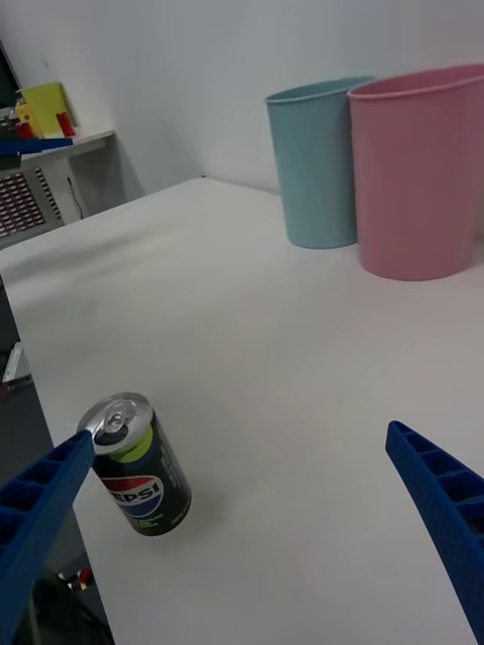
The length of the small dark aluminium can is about 10.9 centimetres.
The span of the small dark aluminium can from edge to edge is 4.9 centimetres.
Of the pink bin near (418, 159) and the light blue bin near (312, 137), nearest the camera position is the pink bin.
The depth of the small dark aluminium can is 24.6 centimetres.
